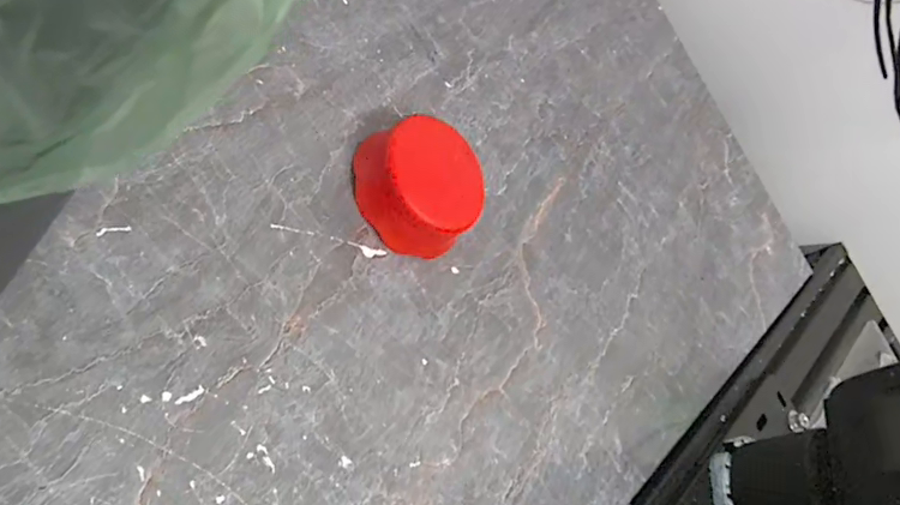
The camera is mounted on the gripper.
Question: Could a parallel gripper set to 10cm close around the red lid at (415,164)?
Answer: yes

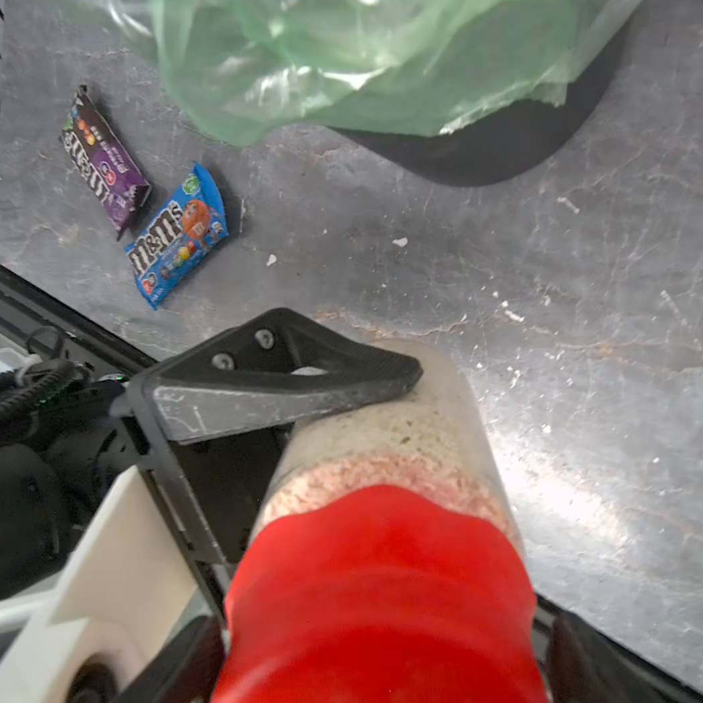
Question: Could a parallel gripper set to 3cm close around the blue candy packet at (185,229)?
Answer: no

